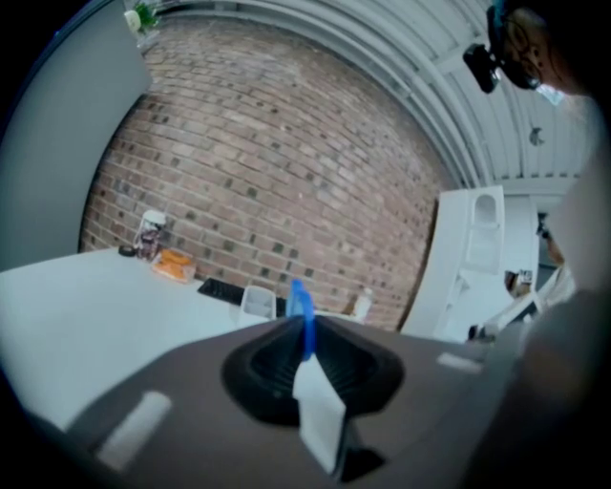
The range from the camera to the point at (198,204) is 469mm.
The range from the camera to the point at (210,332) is 274mm.
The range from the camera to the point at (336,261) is 705mm.
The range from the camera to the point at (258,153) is 527mm.
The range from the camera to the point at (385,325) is 923mm.
